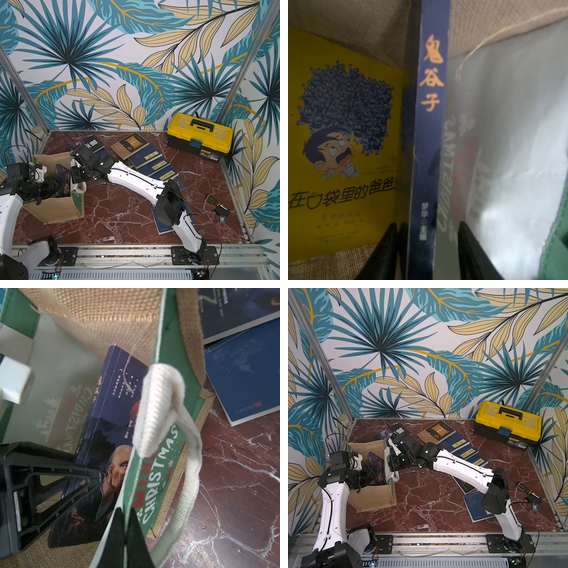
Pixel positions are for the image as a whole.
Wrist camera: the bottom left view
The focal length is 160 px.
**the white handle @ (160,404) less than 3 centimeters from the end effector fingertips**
No.

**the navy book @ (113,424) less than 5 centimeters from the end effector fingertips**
No.

